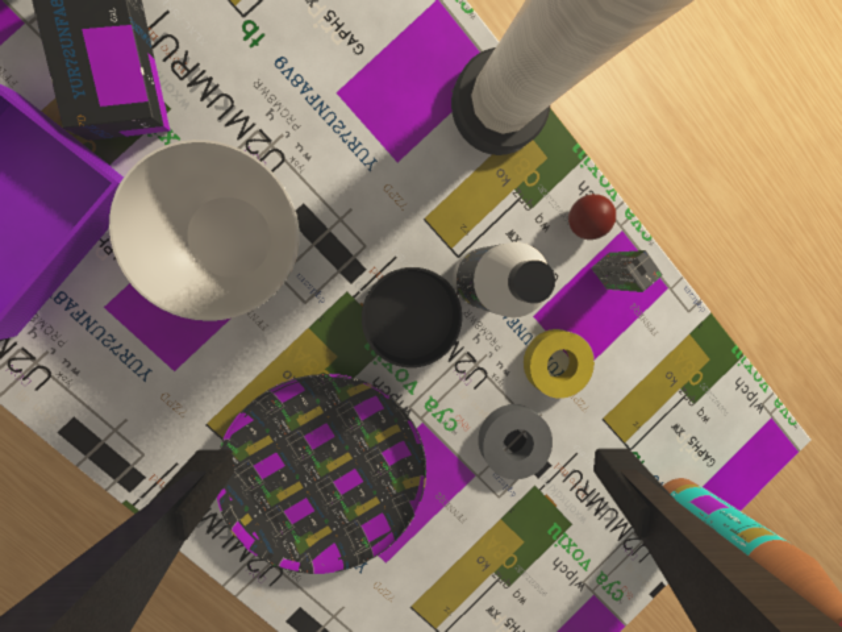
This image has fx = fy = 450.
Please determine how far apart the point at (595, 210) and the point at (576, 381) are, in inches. 6.5 in.
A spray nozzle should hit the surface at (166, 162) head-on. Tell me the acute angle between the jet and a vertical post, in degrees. 80 deg.
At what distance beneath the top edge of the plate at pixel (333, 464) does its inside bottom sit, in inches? 0.8 in.
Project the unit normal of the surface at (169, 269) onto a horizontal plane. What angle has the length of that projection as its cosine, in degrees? 36 deg.
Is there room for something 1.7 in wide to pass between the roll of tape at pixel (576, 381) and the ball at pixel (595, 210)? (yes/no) Yes.
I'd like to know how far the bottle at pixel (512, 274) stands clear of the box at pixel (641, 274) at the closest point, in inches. 3.3 in.
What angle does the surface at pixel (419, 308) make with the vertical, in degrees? 90 deg.
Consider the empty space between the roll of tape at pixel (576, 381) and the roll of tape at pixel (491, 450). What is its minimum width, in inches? 0.8 in.
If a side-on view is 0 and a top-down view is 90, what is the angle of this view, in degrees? 80 deg.
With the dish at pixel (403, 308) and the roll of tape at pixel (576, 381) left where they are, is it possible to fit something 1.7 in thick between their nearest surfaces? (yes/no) Yes.
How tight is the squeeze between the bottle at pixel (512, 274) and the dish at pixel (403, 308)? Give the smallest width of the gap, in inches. 0.2 in.
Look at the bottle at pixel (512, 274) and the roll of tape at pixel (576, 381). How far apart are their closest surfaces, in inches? 2.1 in.
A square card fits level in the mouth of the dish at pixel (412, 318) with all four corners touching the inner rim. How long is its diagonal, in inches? 3.4 in.
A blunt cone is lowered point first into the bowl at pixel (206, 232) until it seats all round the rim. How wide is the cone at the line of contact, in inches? 5.1 in.
